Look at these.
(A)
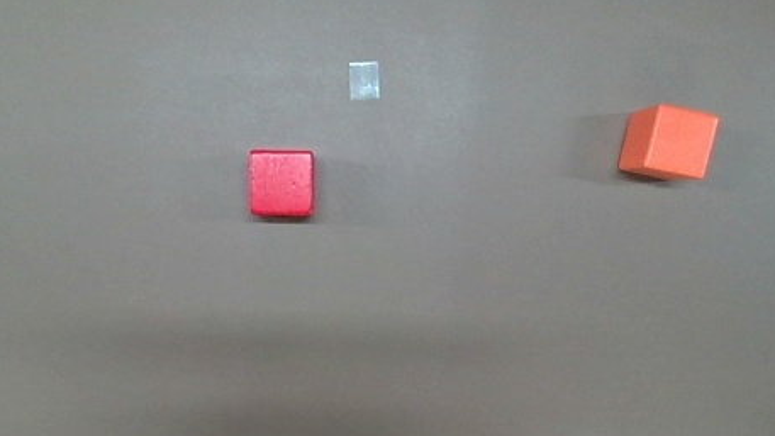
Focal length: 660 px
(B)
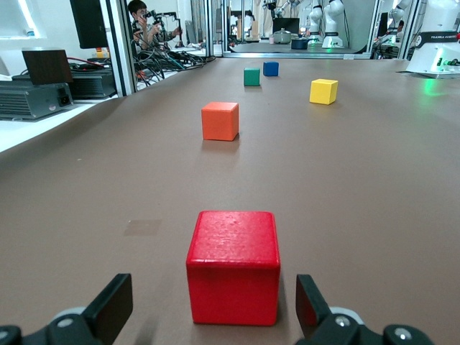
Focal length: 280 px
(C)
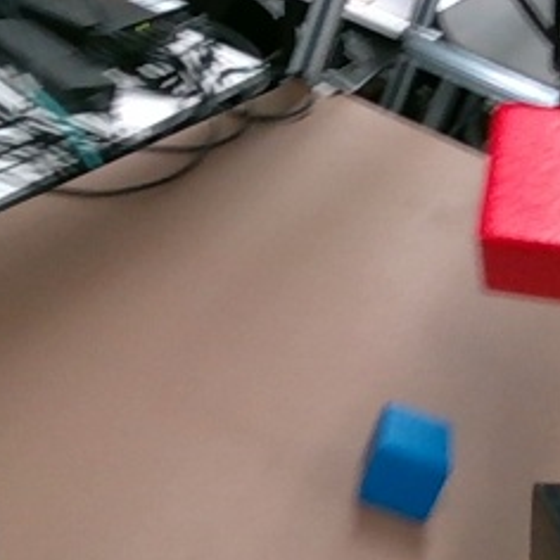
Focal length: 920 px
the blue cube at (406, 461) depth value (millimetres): 598
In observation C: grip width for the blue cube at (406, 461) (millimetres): 55
